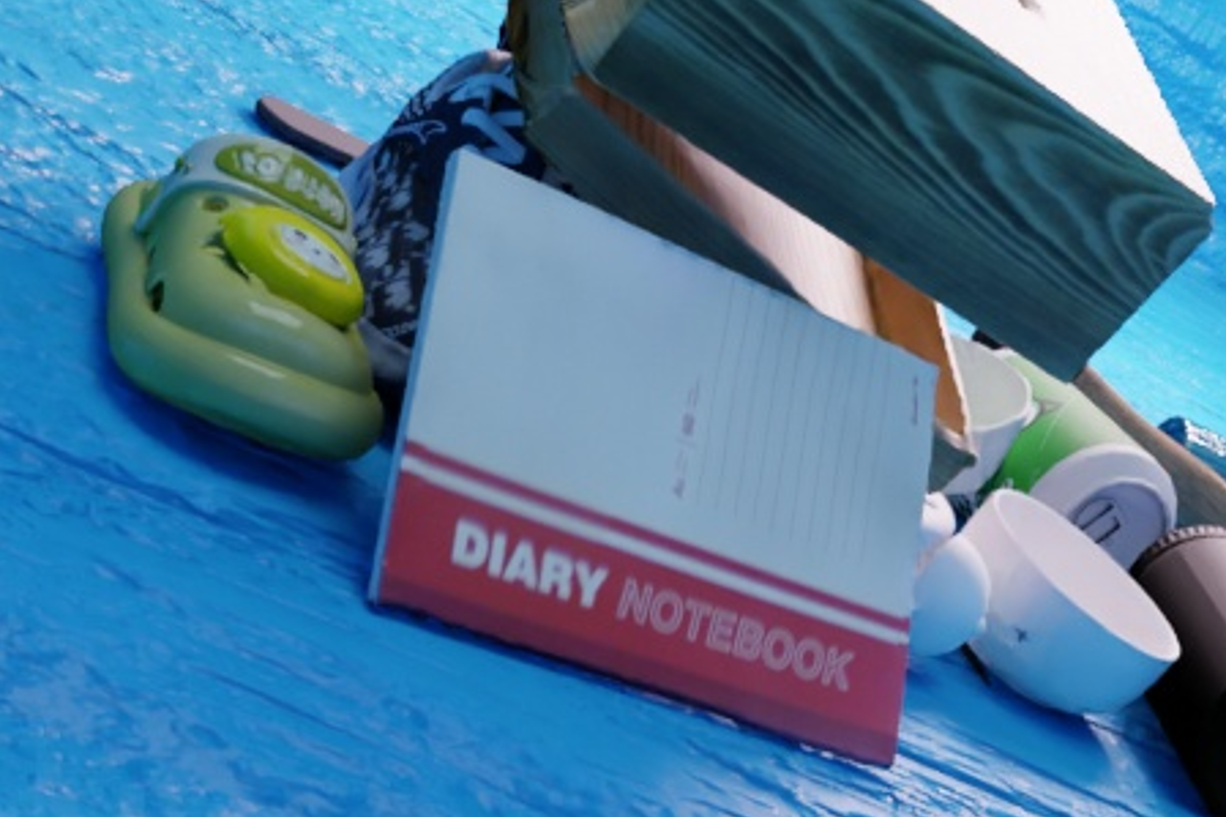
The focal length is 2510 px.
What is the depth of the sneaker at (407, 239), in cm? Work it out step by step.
Opposite edges: (504, 51), (389, 397)
Actual span across the line of sight ≈ 14.2 cm
Apparent span = √((504 − 389)² + (397 − 51)²) = 365 px
Depth = focal length × actual span ÷ apparent span = 2510 × 14.2 ÷ 365 = 97.6 cm
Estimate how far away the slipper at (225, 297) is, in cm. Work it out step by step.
Opposite edges: (254, 134), (254, 442)
Actual span across the line of sight ≈ 10.3 cm
Apparent span = 442 − 134 = 308 px
Depth = focal length × actual span ÷ apparent span = 2510 × 10.3 ÷ 308 = 83.9 cm
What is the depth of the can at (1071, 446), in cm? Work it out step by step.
Opposite edges: (991, 351), (1126, 568)
Actual span across the line of sight ≈ 12.8 cm
Apparent span = √((1126 − 991)² + (568 − 351)²) = 256 px
Depth = focal length × actual span ÷ apparent span = 2510 × 12.8 ÷ 256 = 125.5 cm
